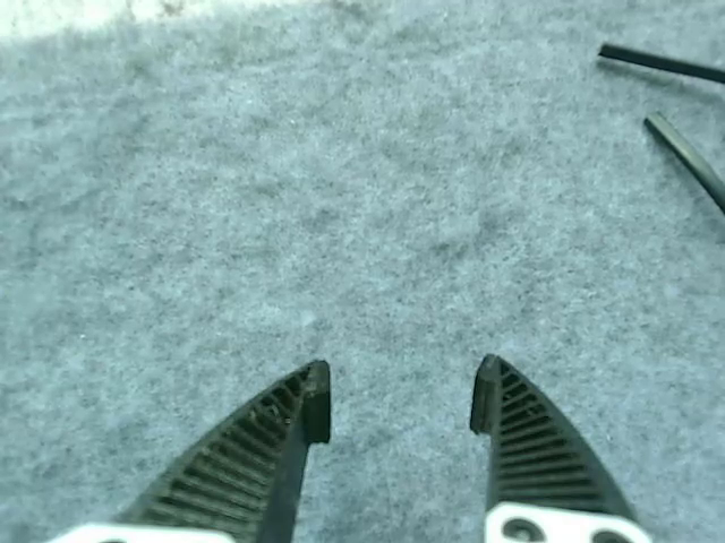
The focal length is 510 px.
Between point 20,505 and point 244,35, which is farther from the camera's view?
point 244,35

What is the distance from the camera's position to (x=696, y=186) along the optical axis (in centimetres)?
16.4

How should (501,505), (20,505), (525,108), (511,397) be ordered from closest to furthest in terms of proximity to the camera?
(501,505) → (511,397) → (20,505) → (525,108)

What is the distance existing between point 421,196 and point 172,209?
7.9 cm

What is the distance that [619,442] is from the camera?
146 mm

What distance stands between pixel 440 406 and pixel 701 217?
10.2cm

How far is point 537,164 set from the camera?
0.541 ft

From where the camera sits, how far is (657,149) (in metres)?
0.167

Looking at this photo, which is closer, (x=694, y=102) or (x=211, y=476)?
(x=211, y=476)

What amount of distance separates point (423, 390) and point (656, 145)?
0.362 ft

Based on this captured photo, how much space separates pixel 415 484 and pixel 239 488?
71 mm

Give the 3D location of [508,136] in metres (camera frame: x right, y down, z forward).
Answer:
(0.043, -0.044, 0.167)

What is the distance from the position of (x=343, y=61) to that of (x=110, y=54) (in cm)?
7.9

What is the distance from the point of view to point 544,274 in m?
0.157

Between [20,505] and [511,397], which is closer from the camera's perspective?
[511,397]

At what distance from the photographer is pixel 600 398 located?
148 millimetres

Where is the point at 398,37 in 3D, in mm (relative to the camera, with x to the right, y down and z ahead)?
(8, -80, 175)

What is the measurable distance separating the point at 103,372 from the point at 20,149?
0.079 meters

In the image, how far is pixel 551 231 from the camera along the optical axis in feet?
0.524

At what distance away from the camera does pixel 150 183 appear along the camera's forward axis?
0.534 ft

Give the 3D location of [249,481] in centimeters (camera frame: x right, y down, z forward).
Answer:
(-2.1, 3.5, 8.6)

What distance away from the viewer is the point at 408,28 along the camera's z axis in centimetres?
17.6

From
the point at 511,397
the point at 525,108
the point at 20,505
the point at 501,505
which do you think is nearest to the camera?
the point at 501,505
